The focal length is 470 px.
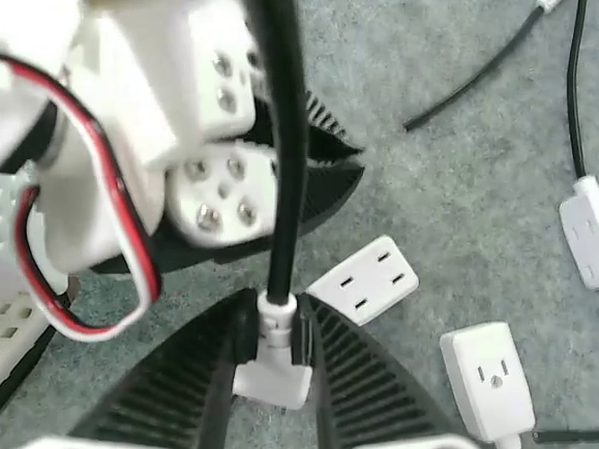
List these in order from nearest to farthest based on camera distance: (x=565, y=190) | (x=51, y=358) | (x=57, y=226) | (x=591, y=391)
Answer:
(x=57, y=226)
(x=51, y=358)
(x=591, y=391)
(x=565, y=190)

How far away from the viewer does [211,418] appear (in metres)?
0.088

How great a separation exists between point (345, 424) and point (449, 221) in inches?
7.41

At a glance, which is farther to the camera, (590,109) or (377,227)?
(590,109)

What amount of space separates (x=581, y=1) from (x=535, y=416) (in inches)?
10.11

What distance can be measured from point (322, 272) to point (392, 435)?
0.158 metres

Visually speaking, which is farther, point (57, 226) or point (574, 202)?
point (574, 202)

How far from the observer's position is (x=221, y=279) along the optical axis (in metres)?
0.231

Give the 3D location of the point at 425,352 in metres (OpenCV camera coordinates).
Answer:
(0.064, 0.065, 0.236)

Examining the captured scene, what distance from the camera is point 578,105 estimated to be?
28.0 cm

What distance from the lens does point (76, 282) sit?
0.713 feet

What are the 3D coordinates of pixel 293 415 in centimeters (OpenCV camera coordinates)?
(-0.3, 9.0, 22.1)

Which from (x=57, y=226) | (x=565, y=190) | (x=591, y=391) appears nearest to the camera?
(x=57, y=226)

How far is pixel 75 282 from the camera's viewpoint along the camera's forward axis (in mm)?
216

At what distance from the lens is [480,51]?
281 millimetres

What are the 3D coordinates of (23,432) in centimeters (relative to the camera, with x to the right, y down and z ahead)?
(-12.0, 9.1, 20.5)

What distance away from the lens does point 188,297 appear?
22.8cm

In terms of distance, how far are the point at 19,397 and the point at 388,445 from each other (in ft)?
0.639

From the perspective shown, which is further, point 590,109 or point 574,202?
point 590,109

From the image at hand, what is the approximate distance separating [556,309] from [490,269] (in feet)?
0.134

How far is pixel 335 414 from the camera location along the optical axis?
87 mm

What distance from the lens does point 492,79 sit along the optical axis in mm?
277

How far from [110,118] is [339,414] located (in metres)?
0.071
